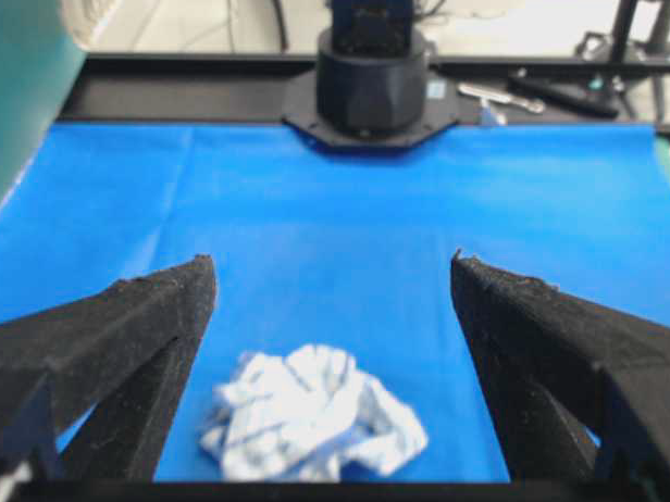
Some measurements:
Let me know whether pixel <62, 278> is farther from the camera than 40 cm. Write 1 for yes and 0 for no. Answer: 1
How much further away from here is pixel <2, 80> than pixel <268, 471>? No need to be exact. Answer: 32 cm.
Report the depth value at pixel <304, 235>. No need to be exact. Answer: 66 cm.
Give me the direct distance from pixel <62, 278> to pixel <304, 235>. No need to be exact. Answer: 22 cm.
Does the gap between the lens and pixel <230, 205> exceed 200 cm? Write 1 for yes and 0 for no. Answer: 0
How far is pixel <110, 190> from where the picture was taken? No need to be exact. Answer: 72 cm.
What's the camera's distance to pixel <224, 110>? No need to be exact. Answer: 87 cm.
